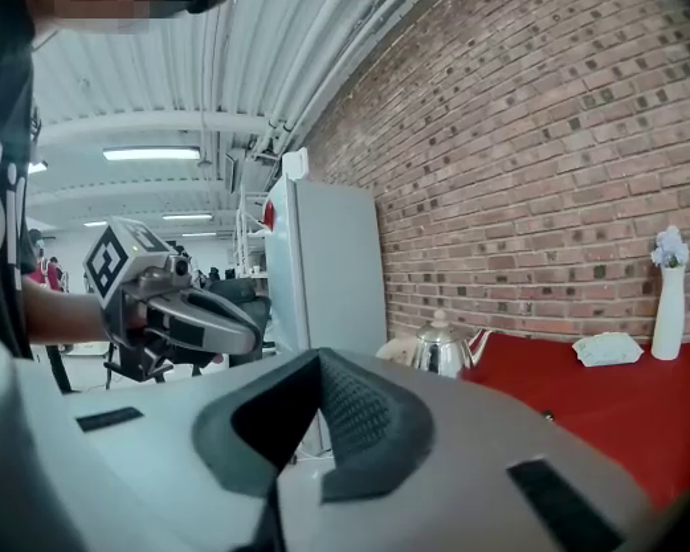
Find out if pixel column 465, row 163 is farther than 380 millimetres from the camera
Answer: yep
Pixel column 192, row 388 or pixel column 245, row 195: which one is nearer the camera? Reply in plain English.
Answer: In this photo, of pixel column 192, row 388 and pixel column 245, row 195, the one closer to the camera is pixel column 192, row 388.
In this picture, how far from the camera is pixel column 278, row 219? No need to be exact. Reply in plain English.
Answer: In camera coordinates, pixel column 278, row 219 has a depth of 909 millimetres.
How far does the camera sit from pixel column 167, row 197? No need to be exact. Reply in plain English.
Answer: Looking through the camera, pixel column 167, row 197 is about 2964 millimetres away.
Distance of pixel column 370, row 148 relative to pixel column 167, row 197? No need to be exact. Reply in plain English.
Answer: The estimated distance from pixel column 370, row 148 to pixel column 167, row 197 is 4304 millimetres.
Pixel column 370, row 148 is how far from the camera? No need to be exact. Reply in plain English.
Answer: Measured from the camera, pixel column 370, row 148 is 1148 millimetres away.
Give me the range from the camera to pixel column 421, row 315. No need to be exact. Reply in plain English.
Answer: Along the camera's viewing axis, pixel column 421, row 315 is 1044 millimetres out.
